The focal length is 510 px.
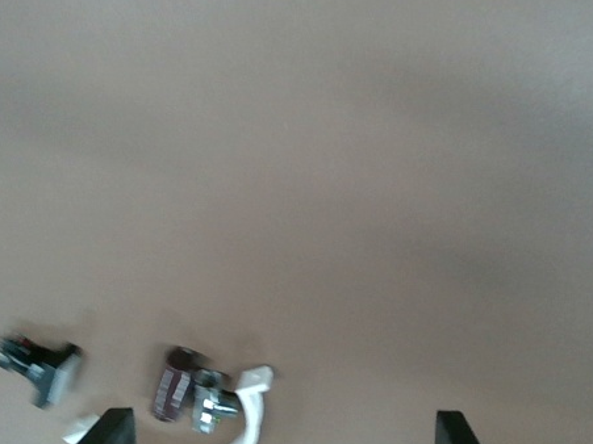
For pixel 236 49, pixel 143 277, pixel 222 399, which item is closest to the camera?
pixel 236 49

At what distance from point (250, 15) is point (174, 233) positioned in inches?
6.58

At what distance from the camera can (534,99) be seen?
0.344m

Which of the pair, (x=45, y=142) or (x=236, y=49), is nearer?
(x=236, y=49)

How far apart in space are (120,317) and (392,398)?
247mm

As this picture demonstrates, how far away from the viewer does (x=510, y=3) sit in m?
0.322

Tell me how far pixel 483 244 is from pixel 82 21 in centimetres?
32.2

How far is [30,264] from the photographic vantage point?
0.412 metres

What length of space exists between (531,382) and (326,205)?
247mm

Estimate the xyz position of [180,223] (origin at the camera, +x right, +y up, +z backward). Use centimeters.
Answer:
(-8.8, -0.2, -39.2)

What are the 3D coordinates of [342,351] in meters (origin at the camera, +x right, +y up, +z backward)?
(0.039, -0.111, -0.429)

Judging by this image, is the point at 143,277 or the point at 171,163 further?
the point at 143,277

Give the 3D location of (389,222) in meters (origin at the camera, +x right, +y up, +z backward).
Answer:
(0.071, -0.001, -0.383)

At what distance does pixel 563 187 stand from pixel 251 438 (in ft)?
1.079

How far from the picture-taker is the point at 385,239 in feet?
1.274

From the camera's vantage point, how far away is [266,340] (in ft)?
1.409

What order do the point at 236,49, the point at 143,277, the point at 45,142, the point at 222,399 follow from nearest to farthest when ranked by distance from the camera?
the point at 236,49 → the point at 45,142 → the point at 143,277 → the point at 222,399

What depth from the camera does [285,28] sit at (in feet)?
1.101

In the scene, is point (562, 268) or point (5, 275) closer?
point (562, 268)

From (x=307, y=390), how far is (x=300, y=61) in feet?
0.911

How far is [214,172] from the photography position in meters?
0.376

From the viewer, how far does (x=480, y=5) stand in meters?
0.324

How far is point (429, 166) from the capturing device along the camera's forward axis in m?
0.365
